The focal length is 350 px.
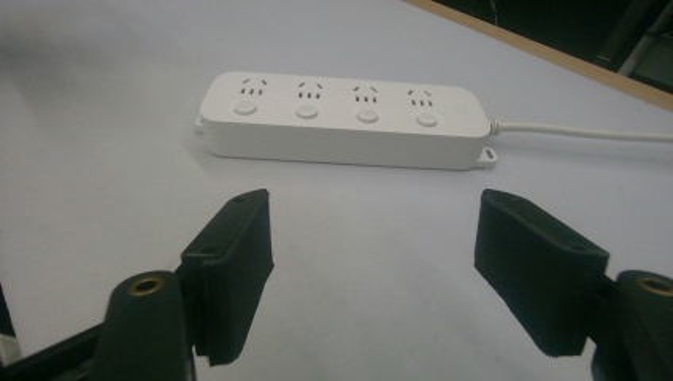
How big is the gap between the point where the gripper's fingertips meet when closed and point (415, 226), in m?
0.11

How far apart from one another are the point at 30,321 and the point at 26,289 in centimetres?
1.9

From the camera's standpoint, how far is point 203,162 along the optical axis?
241mm

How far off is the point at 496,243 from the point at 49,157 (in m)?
0.28

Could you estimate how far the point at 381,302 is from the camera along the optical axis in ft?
0.59

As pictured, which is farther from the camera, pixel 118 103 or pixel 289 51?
pixel 289 51

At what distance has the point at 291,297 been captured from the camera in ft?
0.58

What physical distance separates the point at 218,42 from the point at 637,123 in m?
0.43

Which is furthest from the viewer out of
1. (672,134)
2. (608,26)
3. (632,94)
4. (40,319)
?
(608,26)

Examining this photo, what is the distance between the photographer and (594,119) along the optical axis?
319mm

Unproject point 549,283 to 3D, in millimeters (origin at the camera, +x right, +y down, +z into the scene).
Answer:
(45, 20, 72)

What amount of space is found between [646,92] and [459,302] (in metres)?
0.36

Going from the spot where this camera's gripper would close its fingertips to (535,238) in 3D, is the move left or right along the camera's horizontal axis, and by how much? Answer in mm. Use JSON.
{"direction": "right", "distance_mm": 35}

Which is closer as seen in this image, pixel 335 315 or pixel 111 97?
pixel 335 315

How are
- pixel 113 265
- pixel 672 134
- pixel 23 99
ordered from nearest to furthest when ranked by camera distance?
1. pixel 113 265
2. pixel 23 99
3. pixel 672 134

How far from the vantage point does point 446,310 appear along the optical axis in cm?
18.0

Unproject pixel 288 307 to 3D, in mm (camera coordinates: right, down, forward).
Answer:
(-24, 59, 173)

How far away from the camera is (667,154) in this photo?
292mm

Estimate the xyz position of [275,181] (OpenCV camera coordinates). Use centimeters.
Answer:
(-4.1, -0.6, 23.3)

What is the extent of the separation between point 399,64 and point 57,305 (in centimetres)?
34.2

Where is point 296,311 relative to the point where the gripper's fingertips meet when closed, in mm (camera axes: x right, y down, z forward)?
(-29, 54, 60)

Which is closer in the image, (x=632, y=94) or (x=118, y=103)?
(x=118, y=103)

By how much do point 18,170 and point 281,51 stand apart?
0.25 metres

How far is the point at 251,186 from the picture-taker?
0.752ft

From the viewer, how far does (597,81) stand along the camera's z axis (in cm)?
37.2

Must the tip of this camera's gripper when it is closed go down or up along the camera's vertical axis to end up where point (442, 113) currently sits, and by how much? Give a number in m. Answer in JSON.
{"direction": "up", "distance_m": 0.062}

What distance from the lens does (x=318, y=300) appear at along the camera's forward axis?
0.18 meters
